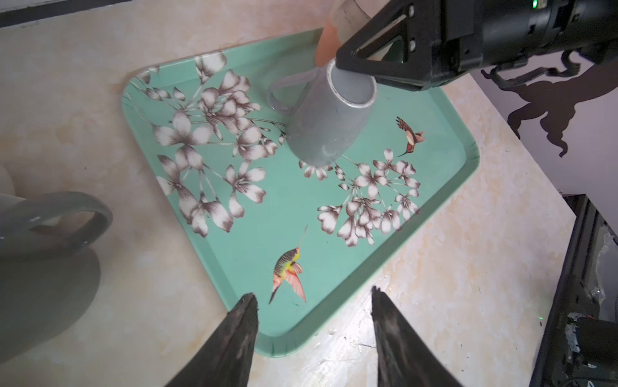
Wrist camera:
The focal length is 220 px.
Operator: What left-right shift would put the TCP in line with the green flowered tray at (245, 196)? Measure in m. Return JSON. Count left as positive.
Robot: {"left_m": 0.074}
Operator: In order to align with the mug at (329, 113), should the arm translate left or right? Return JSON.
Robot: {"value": "right"}
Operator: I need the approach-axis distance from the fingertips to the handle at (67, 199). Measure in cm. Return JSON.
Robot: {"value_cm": 4.5}
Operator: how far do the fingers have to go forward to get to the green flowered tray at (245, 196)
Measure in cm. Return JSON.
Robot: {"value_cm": 14.8}
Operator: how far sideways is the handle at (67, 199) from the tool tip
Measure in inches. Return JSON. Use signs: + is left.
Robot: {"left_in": 5.5}
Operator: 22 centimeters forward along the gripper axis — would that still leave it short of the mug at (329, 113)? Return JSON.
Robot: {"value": false}
